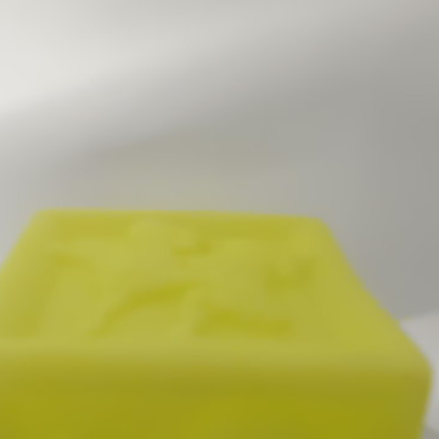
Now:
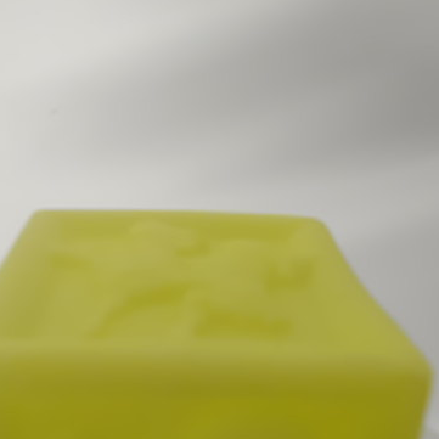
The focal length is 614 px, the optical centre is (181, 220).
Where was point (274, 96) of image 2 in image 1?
[352, 151]
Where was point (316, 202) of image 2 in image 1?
[423, 336]
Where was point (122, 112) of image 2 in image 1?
[68, 180]
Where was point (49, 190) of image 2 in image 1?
out of view
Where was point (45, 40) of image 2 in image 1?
out of view
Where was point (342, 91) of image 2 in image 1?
out of view
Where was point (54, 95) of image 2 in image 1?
out of view
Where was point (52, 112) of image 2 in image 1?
out of view
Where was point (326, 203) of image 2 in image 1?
out of view
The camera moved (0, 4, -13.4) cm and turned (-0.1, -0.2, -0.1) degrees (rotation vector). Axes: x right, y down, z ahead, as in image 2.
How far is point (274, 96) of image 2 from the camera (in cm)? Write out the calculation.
Same point in image 1: (352, 151)
Lens distortion: small
Without the rotation = (352, 151) rotated by (0.1, 0.2, 0.1) degrees = (354, 150)
Parallax in x = 354 - 274 = 80 px
Pixels from centre = 354 - 181 = 173 px
Depth = (focal length × move right - pixels from centre × move ahead) / parallax = (614 × 0 - 173 × (-13.4)) / 80 = (0 - (-2318.2)) / 80 = 2318.2 / 80 = 29.0 cm
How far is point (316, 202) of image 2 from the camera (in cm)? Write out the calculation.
Same point in image 1: (423, 336)
Lens distortion: small
Without the rotation = (423, 336) rotated by (0.1, 0.2, 0.1) degrees = (425, 335)
Parallax in y = 335 - 202 = 133 px
Pixels from centre = 335 - 220 = 115 px
Depth = (focal length × move down - pixels from centre × move ahead) / parallax = (614 × 4 - 115 × (-13.4)) / 133 = (2456 - (-1541)) / 133 = 3997 / 133 = 30.1 cm
